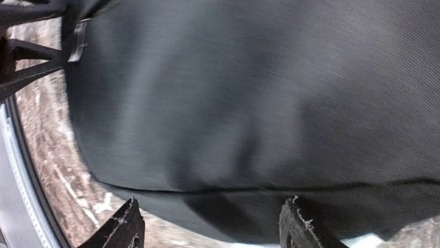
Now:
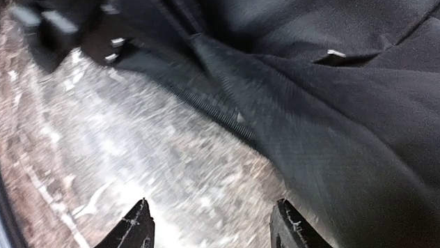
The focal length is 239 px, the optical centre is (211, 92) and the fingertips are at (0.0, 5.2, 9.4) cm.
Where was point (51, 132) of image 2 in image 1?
[66, 130]
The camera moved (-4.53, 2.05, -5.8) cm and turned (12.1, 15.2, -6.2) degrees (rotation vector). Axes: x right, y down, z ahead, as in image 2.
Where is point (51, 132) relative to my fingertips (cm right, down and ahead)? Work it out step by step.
Same point in image 1: (66, 130)
Lens distortion: large, but it has little effect on this depth
With the camera's turn undone = (66, 130) rotated by (-12.1, -15.2, 6.2) degrees = (-62, 176)
Parallax in x = -62 - 51 = -113 px
Pixels from centre = -62 - 211 = -273 px
Depth = (focal length * move right - pixels from centre * move ahead) / parallax = (239 * (-4.53) - (-273) * (-5.8)) / (-113) = (-1082.67 - 1583.4) / (-113) = -2666.07 / (-113) = 23.6 cm
Right of the camera: about -18.9 cm
Down from the camera: about 4.7 cm
From the fingertips = (right, down, depth) - fingertips = (-18.9, 4.7, 23.6) - (0.0, 5.2, 9.4) = (-18.9, -0.5, 14.2) cm
Is that point where the fingertips would close? no
